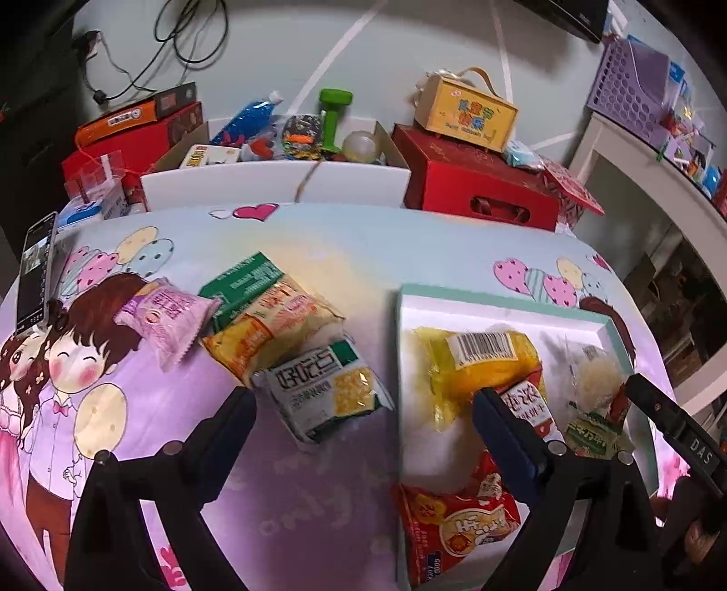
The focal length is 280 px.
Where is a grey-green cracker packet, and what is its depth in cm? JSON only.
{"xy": [321, 395], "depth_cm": 16.5}
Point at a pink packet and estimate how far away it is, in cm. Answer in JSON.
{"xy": [168, 318], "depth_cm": 15.6}
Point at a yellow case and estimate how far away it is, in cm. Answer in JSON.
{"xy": [463, 114], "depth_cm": 45.0}
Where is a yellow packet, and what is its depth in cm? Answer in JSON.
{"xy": [482, 363], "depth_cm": 16.7}
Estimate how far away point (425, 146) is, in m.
0.437
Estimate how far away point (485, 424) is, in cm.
9.4
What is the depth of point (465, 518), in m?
0.110
